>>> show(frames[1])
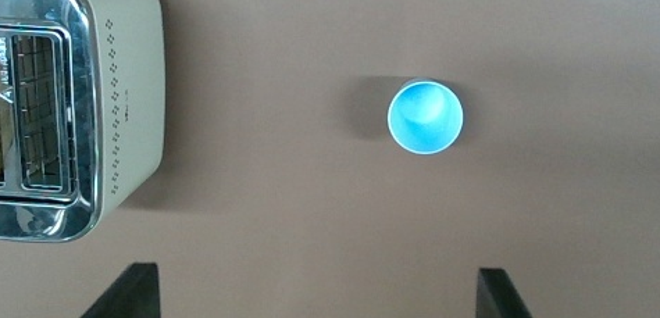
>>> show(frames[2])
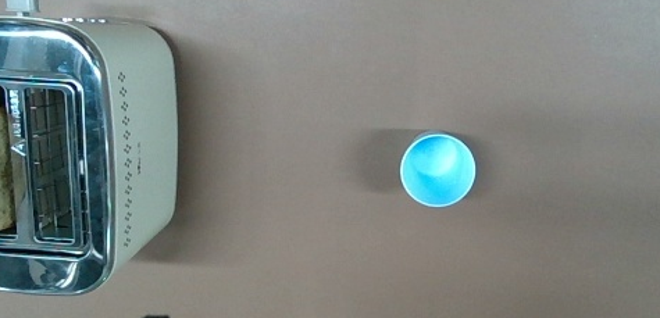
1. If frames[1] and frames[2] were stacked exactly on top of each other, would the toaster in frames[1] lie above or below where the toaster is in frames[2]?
Above.
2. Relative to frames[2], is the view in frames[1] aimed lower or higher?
Lower.
